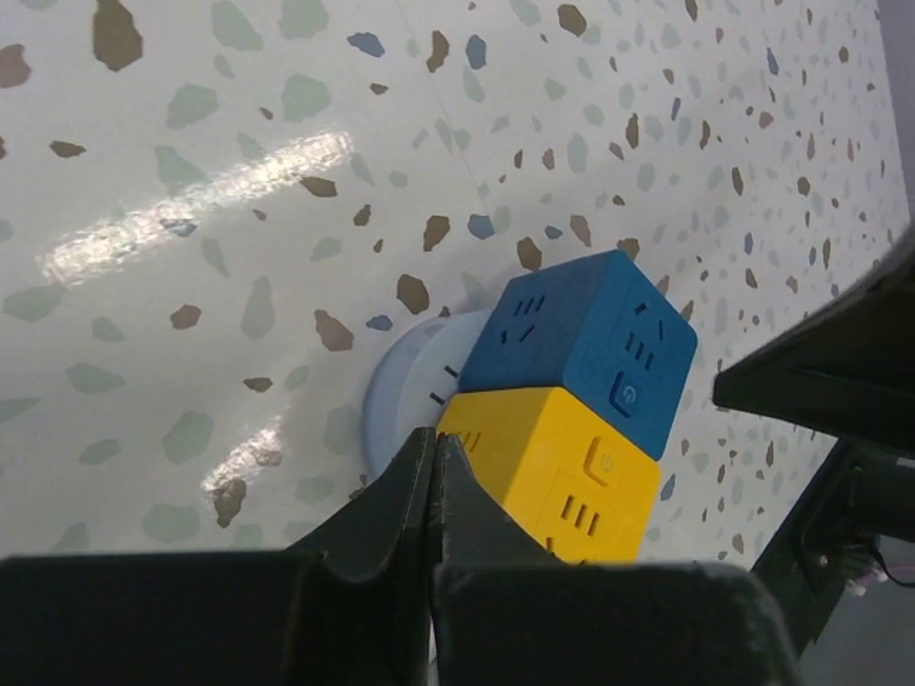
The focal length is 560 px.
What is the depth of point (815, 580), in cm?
46.3
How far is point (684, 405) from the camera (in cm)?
36.7
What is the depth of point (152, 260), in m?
0.189
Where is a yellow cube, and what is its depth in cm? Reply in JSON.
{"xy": [569, 479], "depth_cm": 17.2}
